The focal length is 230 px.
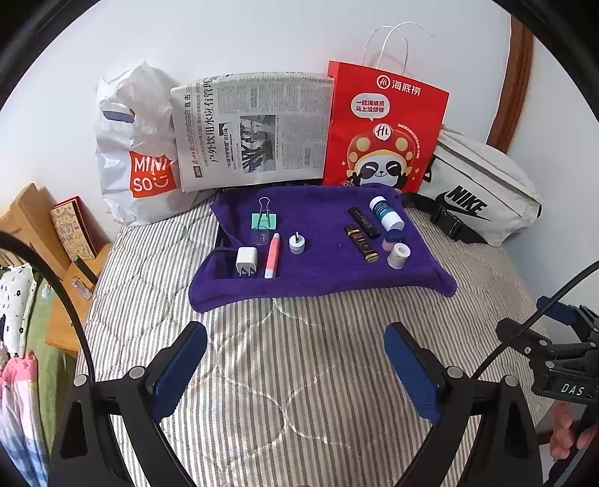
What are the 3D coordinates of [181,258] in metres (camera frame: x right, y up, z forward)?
(-0.187, 0.002, 0.347)

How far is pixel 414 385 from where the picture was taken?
71 mm

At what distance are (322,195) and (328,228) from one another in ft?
0.245

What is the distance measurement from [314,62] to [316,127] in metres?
0.154

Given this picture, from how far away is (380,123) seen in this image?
0.348 m

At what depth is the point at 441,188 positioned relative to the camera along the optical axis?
0.418 metres

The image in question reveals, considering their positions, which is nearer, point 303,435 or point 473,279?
point 303,435

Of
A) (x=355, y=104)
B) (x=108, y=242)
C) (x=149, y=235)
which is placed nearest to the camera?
(x=355, y=104)

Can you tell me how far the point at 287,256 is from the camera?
0.350m

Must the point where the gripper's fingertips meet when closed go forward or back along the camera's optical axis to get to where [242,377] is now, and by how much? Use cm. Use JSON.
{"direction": "forward", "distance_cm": 10.8}

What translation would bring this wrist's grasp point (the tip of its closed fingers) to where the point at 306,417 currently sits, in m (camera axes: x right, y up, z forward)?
(0.012, -0.139, 0.080)

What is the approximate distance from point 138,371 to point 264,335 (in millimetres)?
218

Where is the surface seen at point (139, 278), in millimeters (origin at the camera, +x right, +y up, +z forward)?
(-260, -31, 317)

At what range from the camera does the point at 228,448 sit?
18.0 centimetres

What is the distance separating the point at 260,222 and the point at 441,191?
1.302 ft

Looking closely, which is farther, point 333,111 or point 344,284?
point 333,111

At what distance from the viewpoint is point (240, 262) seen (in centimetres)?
31.0

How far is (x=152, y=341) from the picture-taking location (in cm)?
25.4

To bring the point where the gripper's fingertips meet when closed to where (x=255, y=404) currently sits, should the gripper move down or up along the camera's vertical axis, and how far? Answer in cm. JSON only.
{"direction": "down", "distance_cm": 12.7}

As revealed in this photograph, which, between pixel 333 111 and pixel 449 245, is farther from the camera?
pixel 449 245

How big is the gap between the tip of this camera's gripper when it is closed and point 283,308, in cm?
17.2

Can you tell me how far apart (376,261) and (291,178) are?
21.5cm

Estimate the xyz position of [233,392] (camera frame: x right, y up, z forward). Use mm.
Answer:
(-71, -152, 226)

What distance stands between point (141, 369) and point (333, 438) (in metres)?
0.224

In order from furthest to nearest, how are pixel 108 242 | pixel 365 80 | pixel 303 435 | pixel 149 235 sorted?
pixel 108 242
pixel 149 235
pixel 365 80
pixel 303 435

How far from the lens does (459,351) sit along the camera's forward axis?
25.6 cm

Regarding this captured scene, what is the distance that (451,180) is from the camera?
393 millimetres
